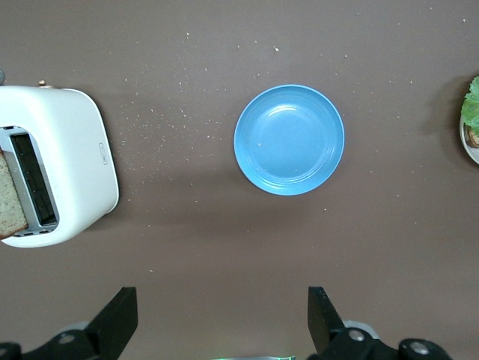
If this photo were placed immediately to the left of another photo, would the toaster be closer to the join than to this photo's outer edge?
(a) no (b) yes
a
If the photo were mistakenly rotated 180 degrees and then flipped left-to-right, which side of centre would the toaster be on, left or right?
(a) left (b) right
a
